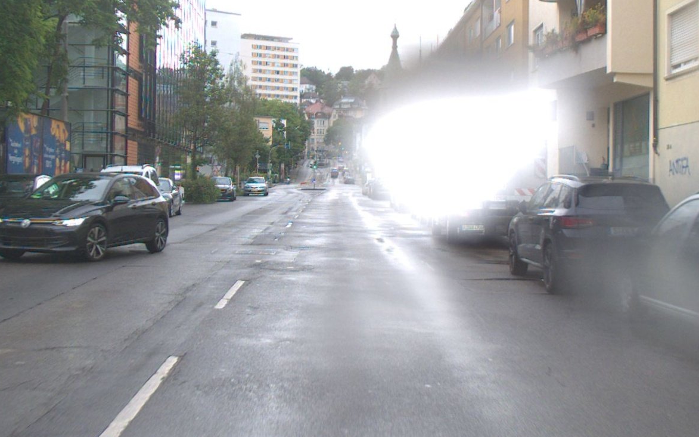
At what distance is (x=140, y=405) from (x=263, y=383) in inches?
42.2

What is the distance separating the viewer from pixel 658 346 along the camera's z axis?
29.6 ft

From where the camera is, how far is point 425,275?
1516 centimetres

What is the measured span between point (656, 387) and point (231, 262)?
399 inches

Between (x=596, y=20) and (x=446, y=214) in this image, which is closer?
(x=446, y=214)

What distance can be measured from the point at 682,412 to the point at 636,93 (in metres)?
24.1

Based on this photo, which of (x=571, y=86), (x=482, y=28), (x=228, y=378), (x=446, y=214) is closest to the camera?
(x=228, y=378)

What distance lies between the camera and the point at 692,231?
916 cm

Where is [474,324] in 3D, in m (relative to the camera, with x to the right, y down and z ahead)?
(1.32, 1.06, 10.20)

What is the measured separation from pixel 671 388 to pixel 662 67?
56.9 feet

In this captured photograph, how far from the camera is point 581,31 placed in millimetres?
28939

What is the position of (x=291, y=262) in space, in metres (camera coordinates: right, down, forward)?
(-1.01, 0.73, 16.88)

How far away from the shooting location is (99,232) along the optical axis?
16.5 m

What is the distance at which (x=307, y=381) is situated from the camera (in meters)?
7.28

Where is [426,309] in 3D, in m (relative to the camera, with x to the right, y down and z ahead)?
(0.91, 1.02, 11.47)

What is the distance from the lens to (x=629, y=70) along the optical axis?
89.3ft

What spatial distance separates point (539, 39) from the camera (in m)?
32.2

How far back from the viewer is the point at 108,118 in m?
51.7

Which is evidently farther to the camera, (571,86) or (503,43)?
(503,43)

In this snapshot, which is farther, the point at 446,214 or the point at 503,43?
the point at 503,43

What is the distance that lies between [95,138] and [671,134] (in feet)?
119

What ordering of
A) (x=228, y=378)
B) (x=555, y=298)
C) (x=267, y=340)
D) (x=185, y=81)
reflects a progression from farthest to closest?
(x=185, y=81), (x=555, y=298), (x=267, y=340), (x=228, y=378)

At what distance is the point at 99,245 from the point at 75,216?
74 cm
